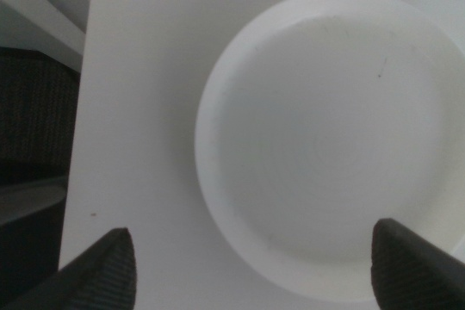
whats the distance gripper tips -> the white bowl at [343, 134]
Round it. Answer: 16 cm
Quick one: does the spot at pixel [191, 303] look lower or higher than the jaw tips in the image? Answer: lower
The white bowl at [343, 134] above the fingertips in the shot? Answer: yes
